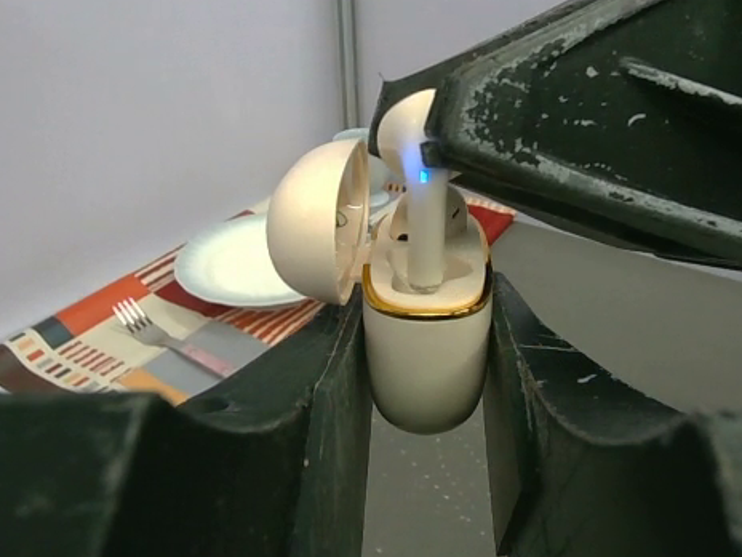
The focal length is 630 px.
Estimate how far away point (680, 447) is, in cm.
3.7
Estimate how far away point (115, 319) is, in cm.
64.8
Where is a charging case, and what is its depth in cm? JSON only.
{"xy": [424, 338], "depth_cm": 10.0}
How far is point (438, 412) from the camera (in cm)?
10.7
